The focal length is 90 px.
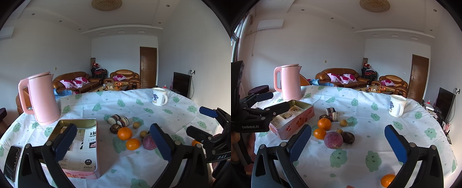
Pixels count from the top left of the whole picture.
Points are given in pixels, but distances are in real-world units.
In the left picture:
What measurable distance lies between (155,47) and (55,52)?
4.414 metres

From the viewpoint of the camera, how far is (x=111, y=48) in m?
4.057

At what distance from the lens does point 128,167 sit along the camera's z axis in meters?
0.168

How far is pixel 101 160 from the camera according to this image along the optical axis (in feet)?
0.627

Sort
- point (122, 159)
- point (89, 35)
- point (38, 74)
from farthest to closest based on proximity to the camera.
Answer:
point (89, 35) → point (38, 74) → point (122, 159)

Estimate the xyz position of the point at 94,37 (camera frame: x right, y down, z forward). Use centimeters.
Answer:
(-101.8, -335.8, 388.5)

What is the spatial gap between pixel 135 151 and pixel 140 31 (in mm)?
4564

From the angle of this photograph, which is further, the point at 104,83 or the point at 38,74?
the point at 104,83

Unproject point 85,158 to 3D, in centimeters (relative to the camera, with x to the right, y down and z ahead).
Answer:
(-7.5, 16.1, 18.9)

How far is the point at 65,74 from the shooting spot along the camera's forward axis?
266.0 centimetres

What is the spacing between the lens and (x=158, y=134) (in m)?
0.083

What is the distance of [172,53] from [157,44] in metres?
1.921

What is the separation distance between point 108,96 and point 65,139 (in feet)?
1.547

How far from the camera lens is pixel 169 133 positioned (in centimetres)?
26.4

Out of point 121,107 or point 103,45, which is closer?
point 121,107

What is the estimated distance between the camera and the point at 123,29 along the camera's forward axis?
9.942ft

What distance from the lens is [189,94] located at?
3.696ft
